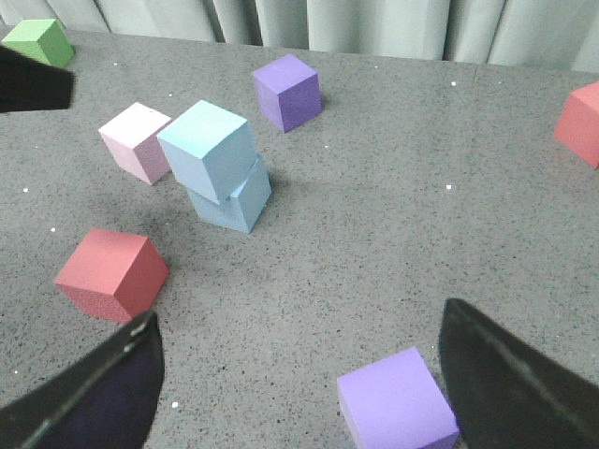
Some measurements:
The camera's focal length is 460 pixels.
Query: You're trying to reach the blue block seen at <209, 149>. Move left or right? Reply in plain English.
Result: Looks like left.
Query: do i go right to grab the textured red cube seen at <113, 276>?
Result: No
Query: how far in front of the tool tip is the blue block seen at <209, 149>, along the approach
Roughly is fine. Reply in plain English.
Result: 287 mm.
